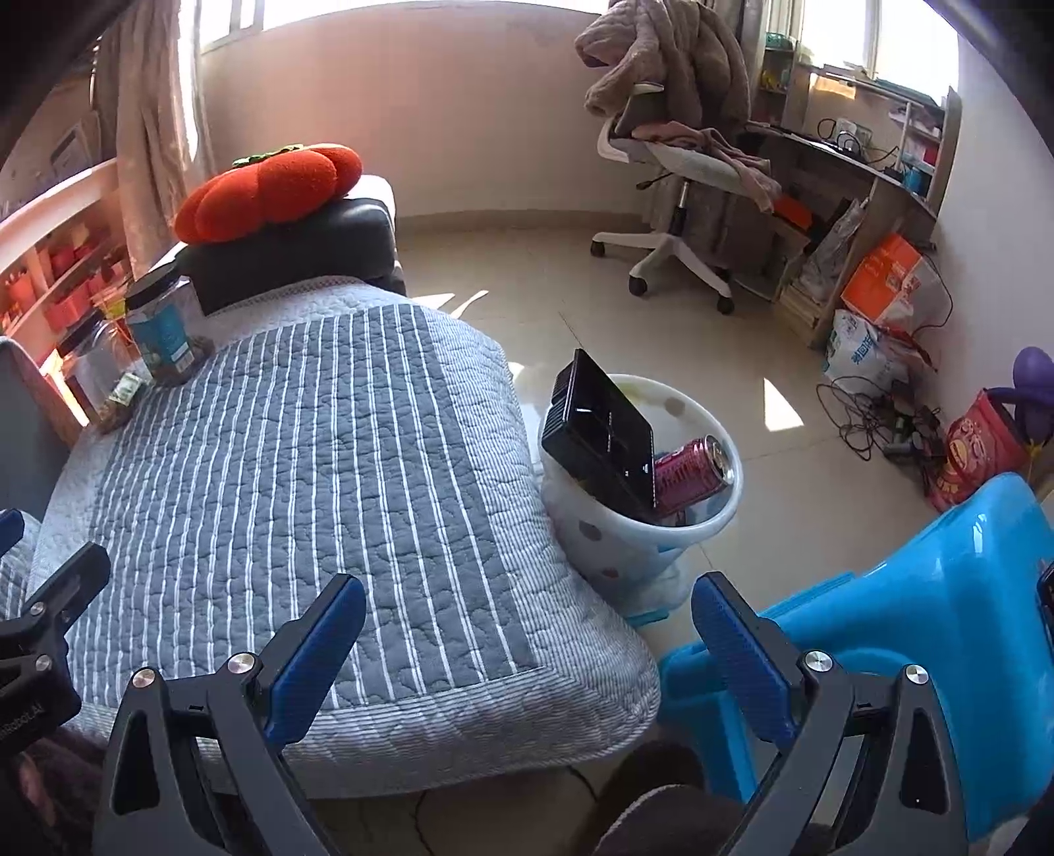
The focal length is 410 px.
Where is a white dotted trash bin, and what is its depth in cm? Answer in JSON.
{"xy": [633, 534], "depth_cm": 28.2}
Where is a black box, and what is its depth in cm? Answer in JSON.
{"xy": [603, 428], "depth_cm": 30.9}
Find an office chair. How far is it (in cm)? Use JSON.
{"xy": [675, 166], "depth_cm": 84.3}
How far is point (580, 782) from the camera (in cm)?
40.5
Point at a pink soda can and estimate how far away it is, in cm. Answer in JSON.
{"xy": [692, 471], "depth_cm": 32.1}
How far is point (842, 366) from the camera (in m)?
0.994
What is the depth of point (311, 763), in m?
0.197
